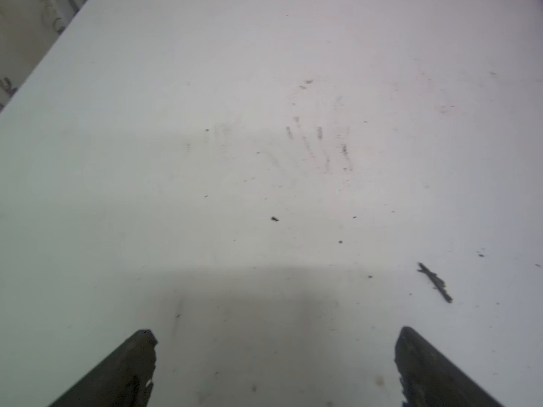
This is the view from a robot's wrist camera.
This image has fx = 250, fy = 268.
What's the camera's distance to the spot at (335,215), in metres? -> Somewhere near 0.169 metres.
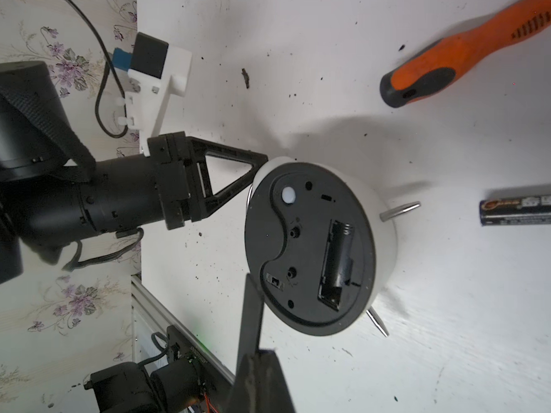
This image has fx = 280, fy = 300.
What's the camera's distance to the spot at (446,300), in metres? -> Somewhere near 0.193 metres.
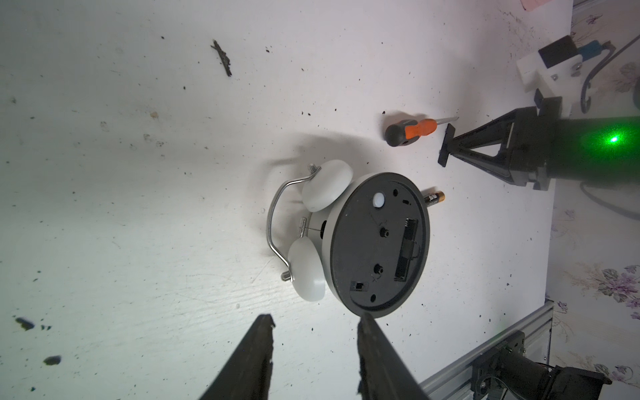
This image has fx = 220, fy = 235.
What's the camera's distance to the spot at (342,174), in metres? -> Somewhere near 0.175 metres.
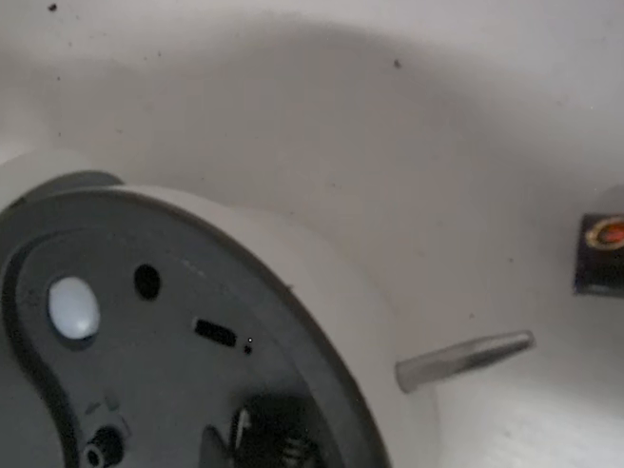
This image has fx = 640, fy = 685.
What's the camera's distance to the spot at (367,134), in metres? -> Somewhere near 0.148 metres.
